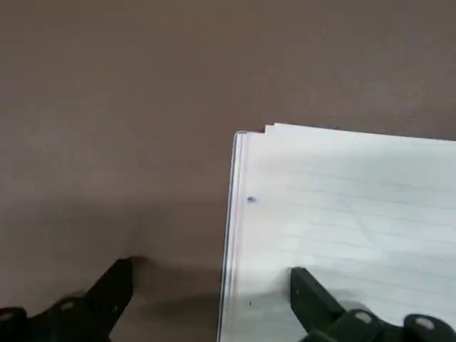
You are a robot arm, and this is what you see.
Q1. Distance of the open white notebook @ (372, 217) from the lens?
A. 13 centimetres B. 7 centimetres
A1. A

